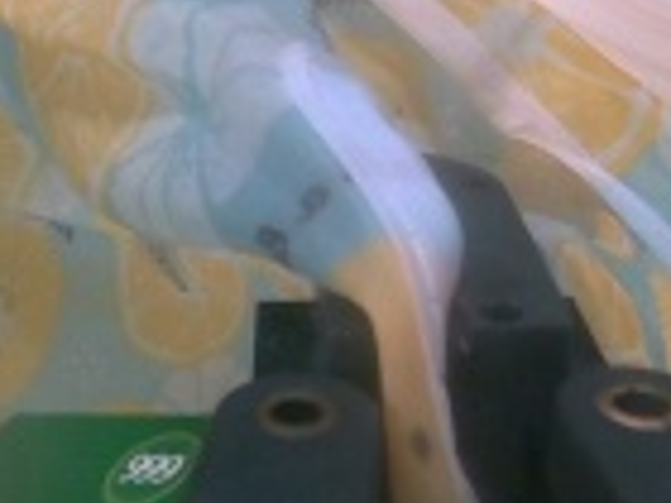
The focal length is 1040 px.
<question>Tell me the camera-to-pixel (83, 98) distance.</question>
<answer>The camera is 5.9 inches from pixel (83, 98).</answer>
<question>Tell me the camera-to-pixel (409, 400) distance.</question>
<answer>The camera is 3.4 inches from pixel (409, 400).</answer>
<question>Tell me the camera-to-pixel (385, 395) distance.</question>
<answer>The camera is 3.4 inches from pixel (385, 395).</answer>
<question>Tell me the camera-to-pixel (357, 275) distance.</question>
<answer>The camera is 3.7 inches from pixel (357, 275).</answer>
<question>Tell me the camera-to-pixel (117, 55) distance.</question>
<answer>The camera is 5.6 inches from pixel (117, 55).</answer>
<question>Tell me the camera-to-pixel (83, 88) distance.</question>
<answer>The camera is 5.9 inches from pixel (83, 88).</answer>
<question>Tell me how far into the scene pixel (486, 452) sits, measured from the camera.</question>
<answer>Pixel (486, 452) sits about 3.3 inches away.</answer>
